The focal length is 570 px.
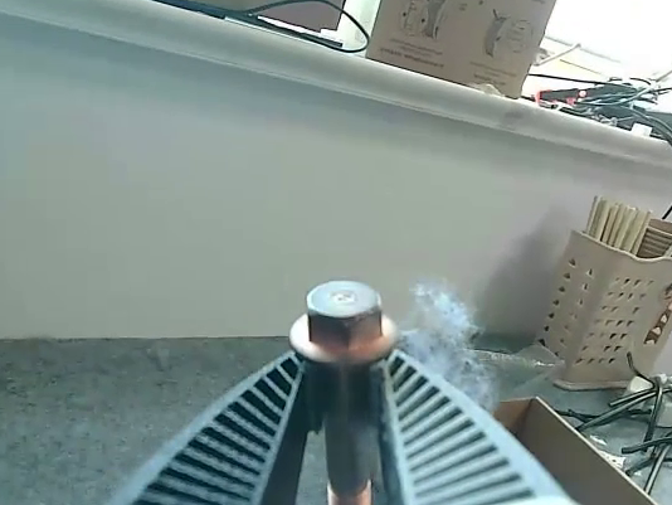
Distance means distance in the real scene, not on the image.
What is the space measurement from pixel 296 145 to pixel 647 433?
0.420 m

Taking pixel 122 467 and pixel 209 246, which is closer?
pixel 122 467

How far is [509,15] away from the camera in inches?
21.73

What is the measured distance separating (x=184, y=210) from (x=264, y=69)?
0.129 meters

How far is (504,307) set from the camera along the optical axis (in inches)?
26.31

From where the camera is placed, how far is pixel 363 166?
51.6 centimetres

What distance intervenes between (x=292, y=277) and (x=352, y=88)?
0.179 metres

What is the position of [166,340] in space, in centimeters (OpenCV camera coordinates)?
(-14.8, 7.7, 49.9)

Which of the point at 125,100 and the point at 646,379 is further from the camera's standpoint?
the point at 646,379

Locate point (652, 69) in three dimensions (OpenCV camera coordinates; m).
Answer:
(0.703, -0.405, 1.260)

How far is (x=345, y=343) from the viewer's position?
11.5 centimetres

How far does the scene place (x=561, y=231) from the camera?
2.148 feet

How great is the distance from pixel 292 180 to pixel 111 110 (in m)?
0.152

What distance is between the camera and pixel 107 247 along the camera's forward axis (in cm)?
45.4

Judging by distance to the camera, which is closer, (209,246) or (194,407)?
(194,407)

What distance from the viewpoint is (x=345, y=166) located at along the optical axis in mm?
509

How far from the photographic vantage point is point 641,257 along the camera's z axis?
0.598m
